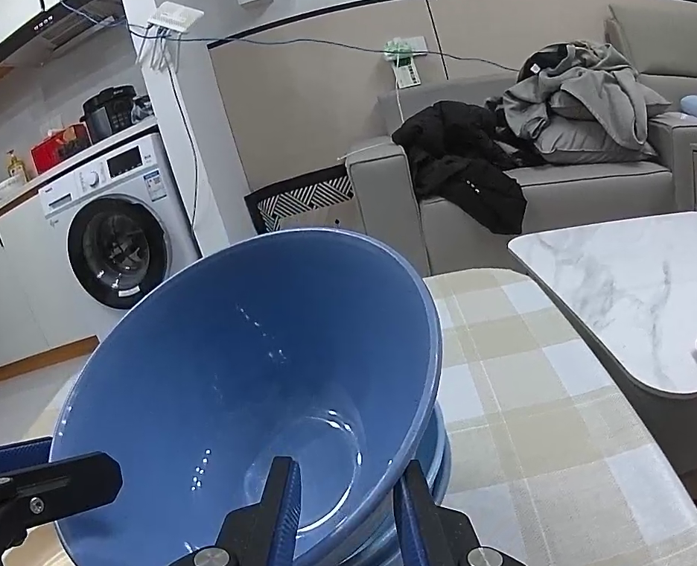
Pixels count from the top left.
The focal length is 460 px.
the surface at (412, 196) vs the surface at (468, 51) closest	the surface at (412, 196)
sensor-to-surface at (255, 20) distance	2.10 meters
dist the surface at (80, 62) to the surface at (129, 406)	2.75 meters
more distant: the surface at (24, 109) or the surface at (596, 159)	the surface at (24, 109)
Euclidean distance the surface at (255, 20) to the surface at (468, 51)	1.10 meters
